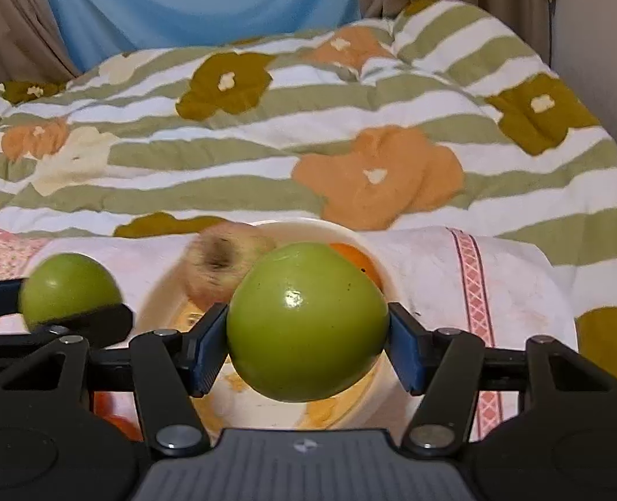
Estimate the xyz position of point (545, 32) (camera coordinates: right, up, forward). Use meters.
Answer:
(0.760, 0.671, 1.085)

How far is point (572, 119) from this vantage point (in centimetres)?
63.6

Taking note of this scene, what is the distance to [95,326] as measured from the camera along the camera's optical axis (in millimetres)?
165

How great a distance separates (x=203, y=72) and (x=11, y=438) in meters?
1.072

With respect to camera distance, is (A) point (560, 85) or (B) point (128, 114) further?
(B) point (128, 114)

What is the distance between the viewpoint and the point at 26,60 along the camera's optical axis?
4.238 ft

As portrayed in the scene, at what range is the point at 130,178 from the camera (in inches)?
32.46

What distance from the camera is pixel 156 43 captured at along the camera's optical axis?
1403 mm

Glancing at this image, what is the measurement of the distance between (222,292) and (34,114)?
1.225 metres

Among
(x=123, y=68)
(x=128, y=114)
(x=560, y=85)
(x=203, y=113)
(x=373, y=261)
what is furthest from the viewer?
(x=123, y=68)

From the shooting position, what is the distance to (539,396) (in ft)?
0.222

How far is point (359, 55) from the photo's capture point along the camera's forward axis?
98.6cm

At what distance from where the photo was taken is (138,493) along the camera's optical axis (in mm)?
46

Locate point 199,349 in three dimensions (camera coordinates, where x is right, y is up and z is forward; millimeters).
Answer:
(-28, -26, 108)

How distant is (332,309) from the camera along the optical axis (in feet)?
0.382

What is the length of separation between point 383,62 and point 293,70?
0.763 ft

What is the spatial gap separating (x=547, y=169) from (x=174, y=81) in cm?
89.6

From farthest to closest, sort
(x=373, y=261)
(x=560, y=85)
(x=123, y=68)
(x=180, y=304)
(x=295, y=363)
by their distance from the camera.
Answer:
(x=123, y=68)
(x=560, y=85)
(x=180, y=304)
(x=373, y=261)
(x=295, y=363)

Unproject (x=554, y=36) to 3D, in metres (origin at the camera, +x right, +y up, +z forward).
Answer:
(0.794, 0.659, 1.084)

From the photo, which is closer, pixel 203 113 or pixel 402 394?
pixel 402 394

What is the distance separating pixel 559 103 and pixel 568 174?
20.6 cm

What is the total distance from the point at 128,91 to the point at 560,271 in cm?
111.9

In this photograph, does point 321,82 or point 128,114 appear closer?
point 321,82
